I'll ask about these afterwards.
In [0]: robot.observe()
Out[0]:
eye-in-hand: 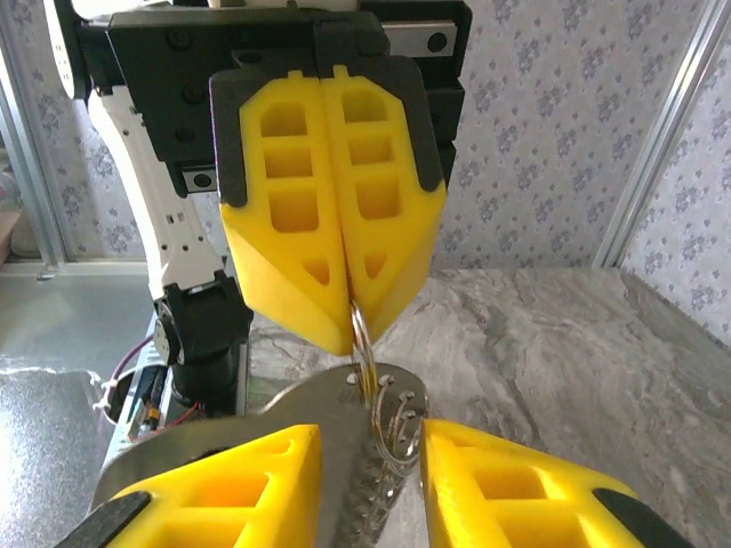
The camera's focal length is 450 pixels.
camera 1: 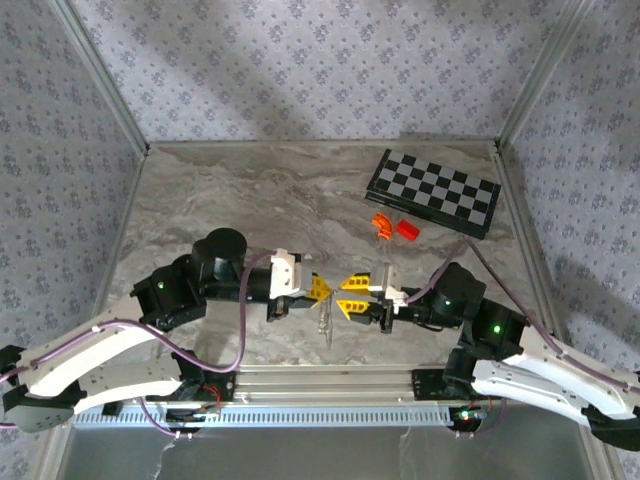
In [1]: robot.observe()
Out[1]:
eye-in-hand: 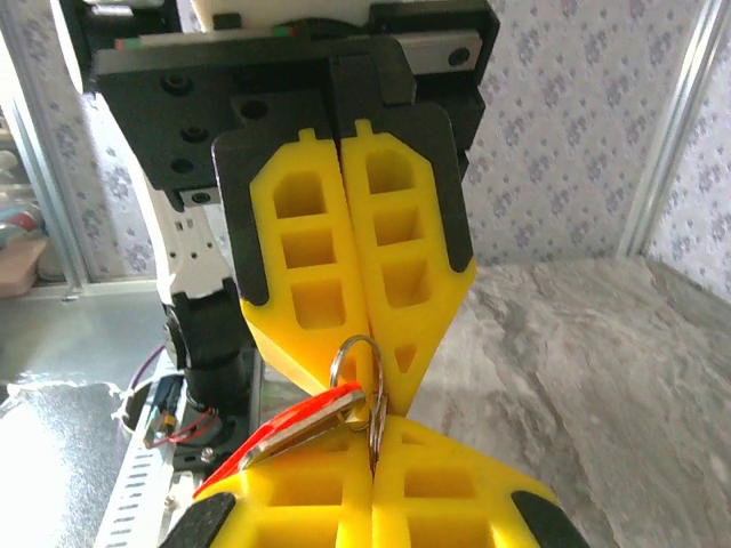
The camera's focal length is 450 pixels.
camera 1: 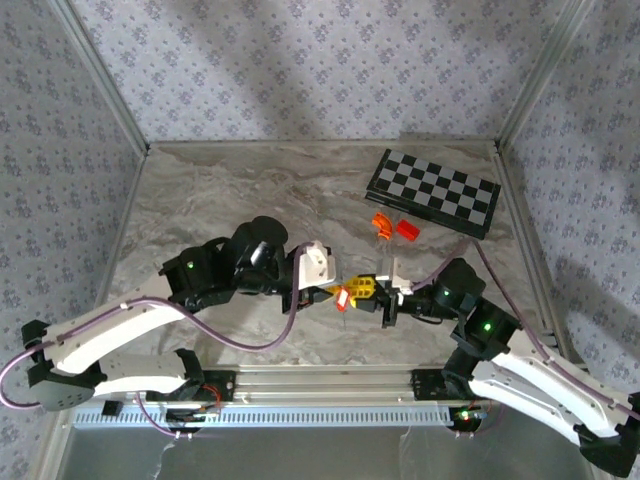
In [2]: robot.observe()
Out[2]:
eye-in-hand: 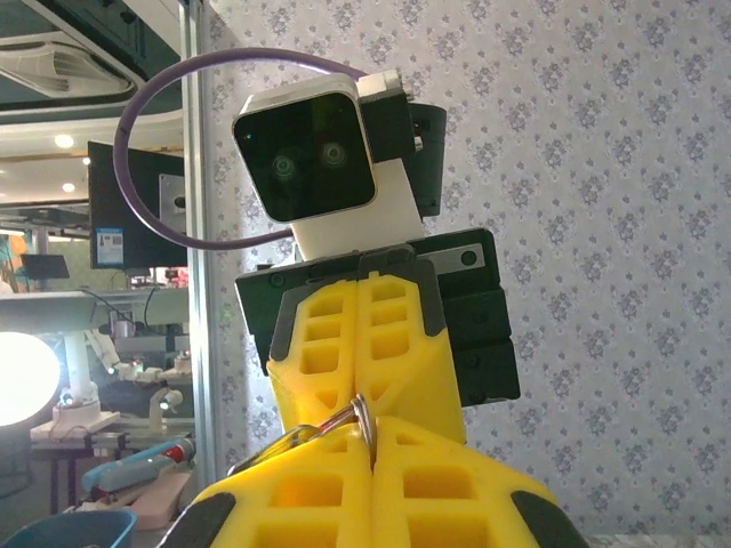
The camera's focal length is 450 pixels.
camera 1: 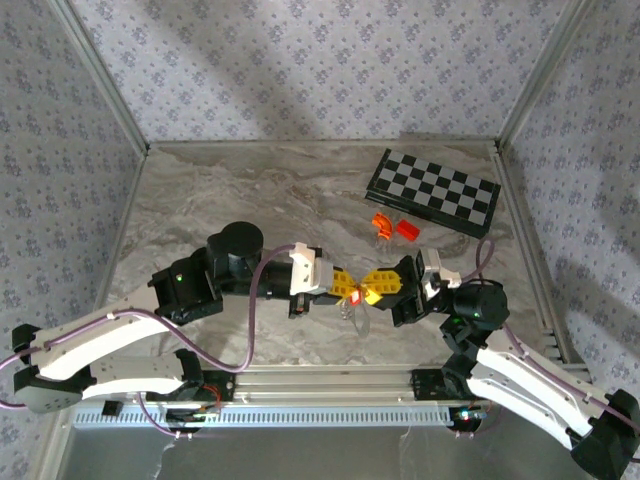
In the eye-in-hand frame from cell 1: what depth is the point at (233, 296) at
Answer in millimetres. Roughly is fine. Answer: Roughly 437 millimeters.
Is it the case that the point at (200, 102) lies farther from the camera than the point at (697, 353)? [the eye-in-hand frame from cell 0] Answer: No.
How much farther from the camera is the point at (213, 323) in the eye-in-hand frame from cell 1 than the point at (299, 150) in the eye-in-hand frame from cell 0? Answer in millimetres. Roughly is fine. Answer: 324 millimeters.
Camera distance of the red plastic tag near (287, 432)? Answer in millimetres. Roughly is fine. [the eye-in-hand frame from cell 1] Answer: Roughly 74 millimeters.
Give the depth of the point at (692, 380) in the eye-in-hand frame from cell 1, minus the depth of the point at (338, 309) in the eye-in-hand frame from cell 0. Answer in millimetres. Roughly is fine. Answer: 453 millimeters.
